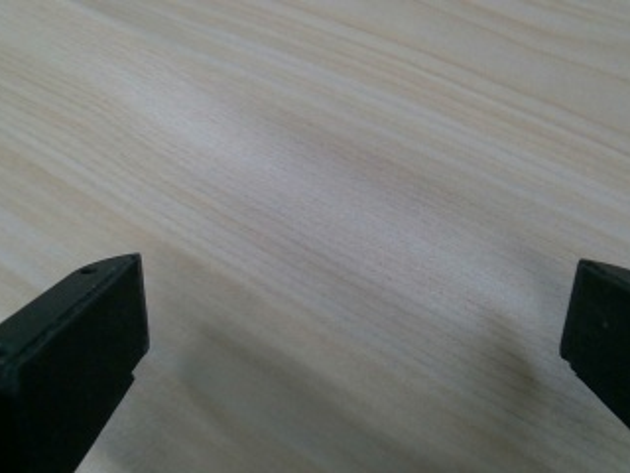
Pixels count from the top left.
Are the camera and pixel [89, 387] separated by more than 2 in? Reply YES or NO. YES
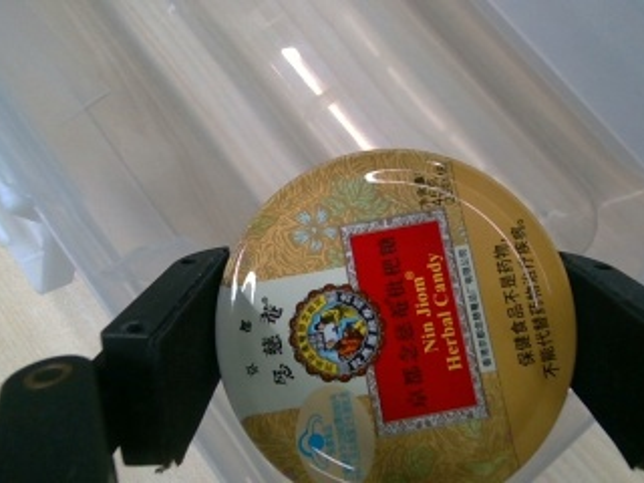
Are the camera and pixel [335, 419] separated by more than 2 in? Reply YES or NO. YES
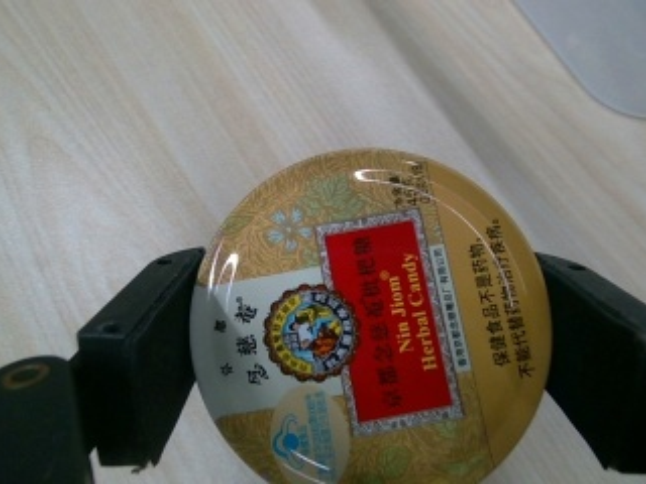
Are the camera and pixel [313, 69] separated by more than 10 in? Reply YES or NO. NO
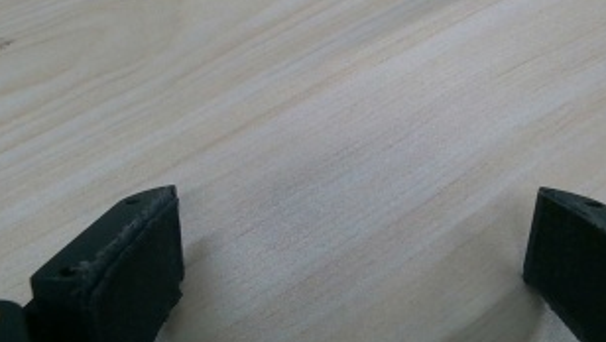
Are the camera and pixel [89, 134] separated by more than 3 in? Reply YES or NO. YES
